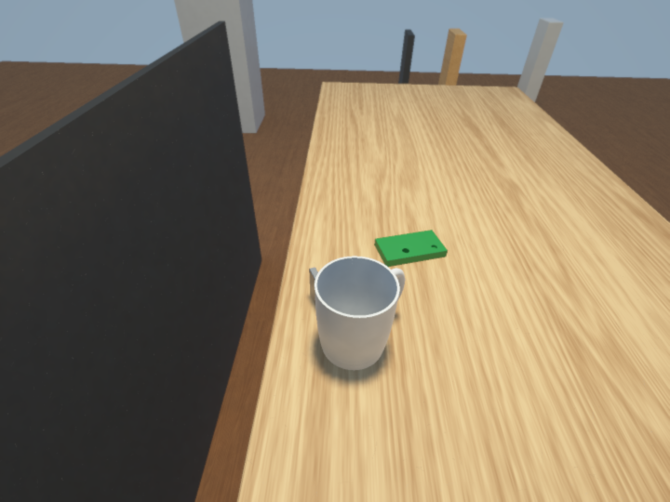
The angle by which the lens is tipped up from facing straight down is 49 degrees.
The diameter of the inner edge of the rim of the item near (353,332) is 3.4 in.
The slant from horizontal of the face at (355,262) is 88 degrees.
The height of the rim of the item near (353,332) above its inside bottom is 3.9 in.
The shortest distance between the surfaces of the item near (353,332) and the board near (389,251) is 3.6 in.
